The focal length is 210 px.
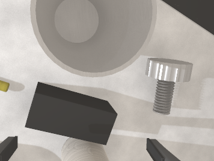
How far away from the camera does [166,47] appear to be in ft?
0.855

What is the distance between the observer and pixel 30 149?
0.248 meters

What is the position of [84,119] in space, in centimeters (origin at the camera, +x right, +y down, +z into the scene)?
(-2.3, 3.9, 21.1)

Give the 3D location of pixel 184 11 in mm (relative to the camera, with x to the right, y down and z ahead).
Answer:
(447, -397, 1241)

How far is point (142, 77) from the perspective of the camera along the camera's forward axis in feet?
0.862

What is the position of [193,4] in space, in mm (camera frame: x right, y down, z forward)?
(499, -439, 1244)

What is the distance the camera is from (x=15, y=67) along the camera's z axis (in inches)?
8.70

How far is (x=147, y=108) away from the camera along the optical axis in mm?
275

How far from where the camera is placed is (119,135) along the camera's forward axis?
27.4cm

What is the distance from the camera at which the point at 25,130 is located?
24.1 cm

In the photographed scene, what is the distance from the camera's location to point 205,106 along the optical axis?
297mm

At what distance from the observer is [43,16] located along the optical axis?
14.3 cm
